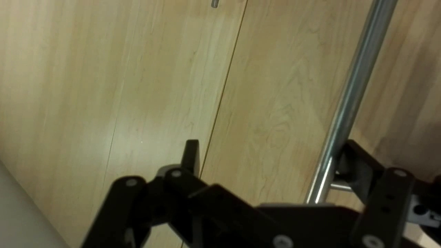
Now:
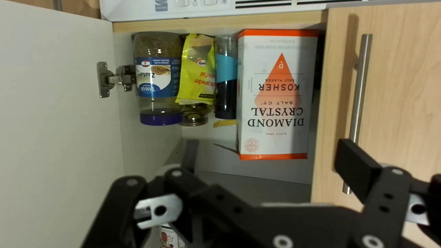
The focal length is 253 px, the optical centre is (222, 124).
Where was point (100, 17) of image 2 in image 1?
out of view
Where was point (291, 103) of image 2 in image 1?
out of view
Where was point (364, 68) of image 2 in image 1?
out of view
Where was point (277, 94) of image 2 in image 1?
out of view
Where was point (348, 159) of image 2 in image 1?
on the gripper
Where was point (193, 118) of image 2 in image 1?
hidden
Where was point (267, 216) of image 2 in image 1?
on the gripper
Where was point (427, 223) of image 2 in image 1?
on the gripper
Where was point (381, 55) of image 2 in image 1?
out of view
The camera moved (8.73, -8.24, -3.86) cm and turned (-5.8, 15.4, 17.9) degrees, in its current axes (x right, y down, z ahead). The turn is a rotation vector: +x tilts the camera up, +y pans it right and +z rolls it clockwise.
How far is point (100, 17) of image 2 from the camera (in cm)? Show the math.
Match in image 1: out of view, so can't triangulate
Estimated depth ≈ 44.3 cm
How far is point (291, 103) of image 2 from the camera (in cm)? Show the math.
Match in image 1: out of view, so can't triangulate
Estimated depth ≈ 44.5 cm
